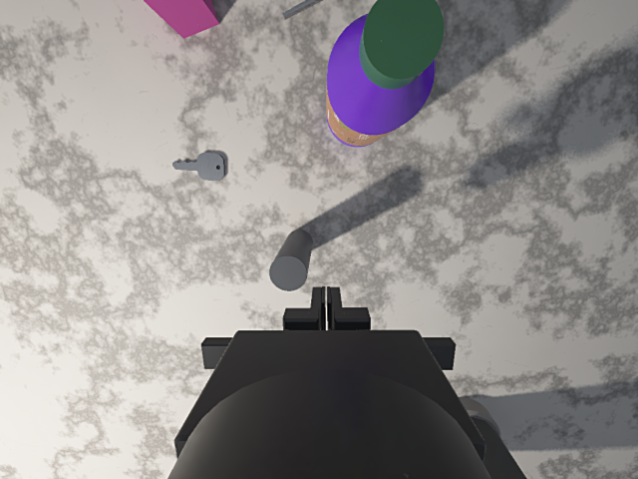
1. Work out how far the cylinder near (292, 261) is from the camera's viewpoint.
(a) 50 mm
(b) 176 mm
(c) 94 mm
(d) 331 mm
b
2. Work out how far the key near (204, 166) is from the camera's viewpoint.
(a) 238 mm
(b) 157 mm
a
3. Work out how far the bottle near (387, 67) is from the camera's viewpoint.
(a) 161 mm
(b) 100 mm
b
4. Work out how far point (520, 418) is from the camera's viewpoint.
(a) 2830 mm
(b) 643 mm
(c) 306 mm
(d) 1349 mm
c
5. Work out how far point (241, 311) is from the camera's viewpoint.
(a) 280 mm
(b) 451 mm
a
